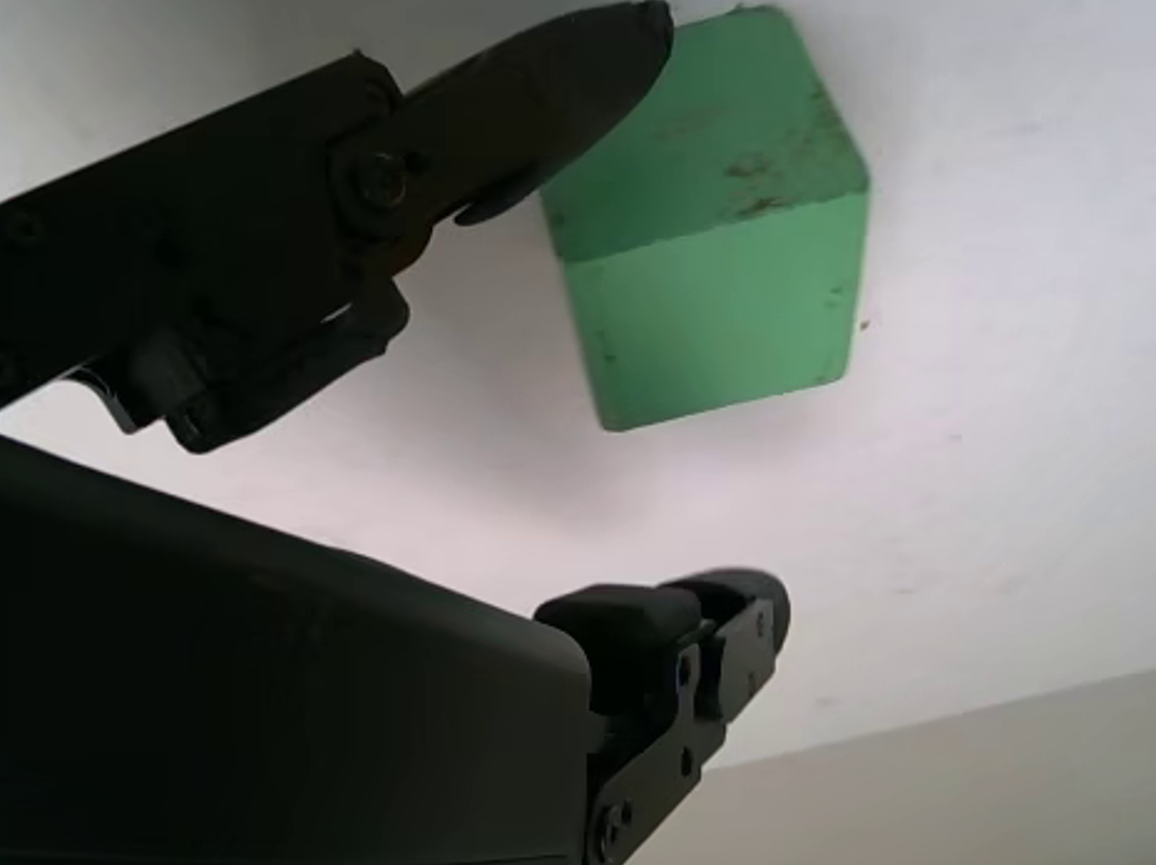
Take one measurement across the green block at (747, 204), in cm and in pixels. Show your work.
True size: about 4.6 cm
Endpoints: (559, 254), (867, 174)
Size in the image = sqrt((867 - 559)^2 + (254 - 174)^2) = 318 px
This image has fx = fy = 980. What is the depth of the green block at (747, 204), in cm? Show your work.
Depth = focal length * true size / size in the image = 980 * 4.6 / 318 = 14.2 cm
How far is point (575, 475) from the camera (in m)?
0.300
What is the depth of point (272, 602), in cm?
6.6
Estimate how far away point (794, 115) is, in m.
0.150
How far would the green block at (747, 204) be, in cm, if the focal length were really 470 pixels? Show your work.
Depth = focal length * true size / size in the image = 470 * 4.6 / 318 = 6.8 cm
